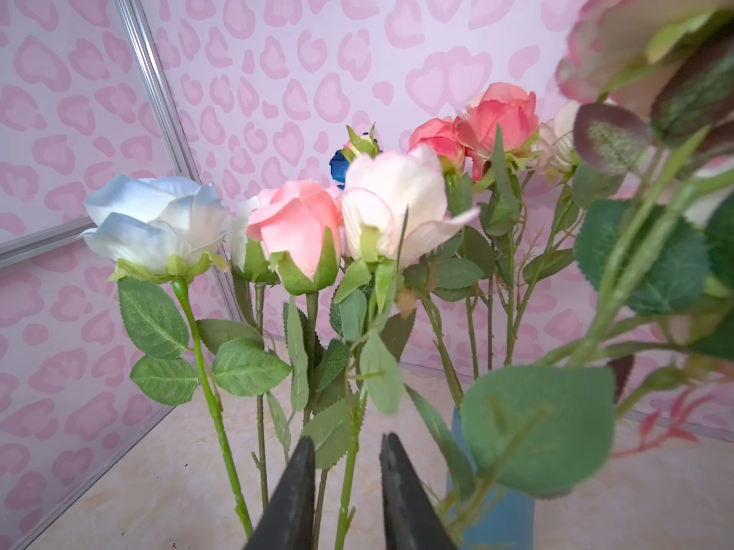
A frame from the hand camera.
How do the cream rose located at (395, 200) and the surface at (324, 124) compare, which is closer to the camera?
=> the cream rose located at (395, 200)
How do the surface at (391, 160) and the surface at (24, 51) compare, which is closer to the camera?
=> the surface at (391, 160)
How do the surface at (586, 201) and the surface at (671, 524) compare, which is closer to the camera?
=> the surface at (586, 201)
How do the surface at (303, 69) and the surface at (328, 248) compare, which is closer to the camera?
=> the surface at (328, 248)
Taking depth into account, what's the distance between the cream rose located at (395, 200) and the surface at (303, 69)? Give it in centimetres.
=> 51.2 cm
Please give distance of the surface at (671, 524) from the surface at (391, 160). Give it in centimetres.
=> 55.4 cm
